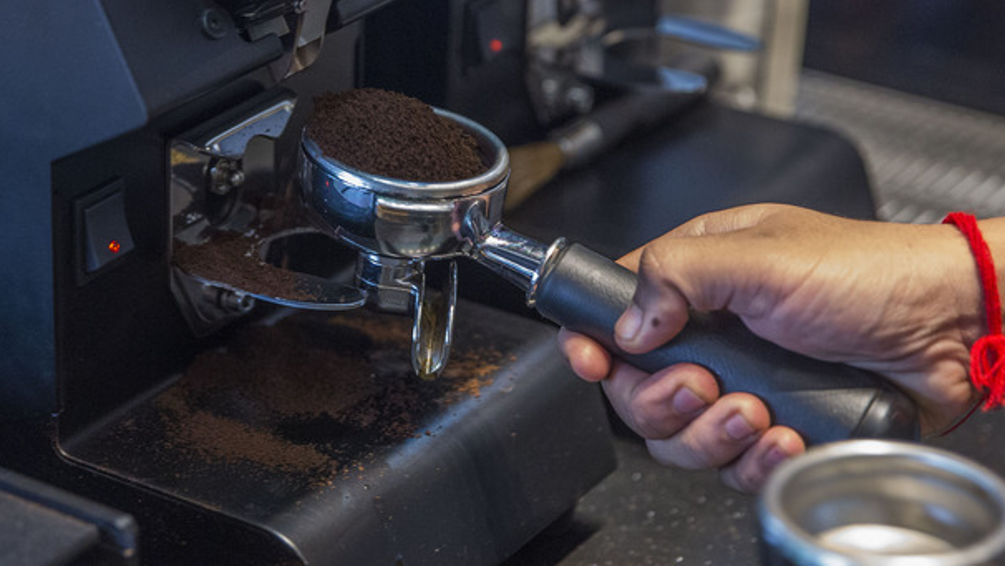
Query: Say how far the red bracelet at pixel <994, 341> is from the portafilter handle at pixel <700, 342>. In cm, please. Just the number.
Result: 9.6
Query: how far away is the point at <941, 359> from the camera in this shot
In cm, please. Just the number.
Result: 67.4
Query: Range to the point at <435, 460>? In cm, please. Just the number.
Result: 68.6
Query: From this vantage point, how far off is the red bracelet at pixel <994, 341>? In cm, please. Just the number.
Result: 67.8
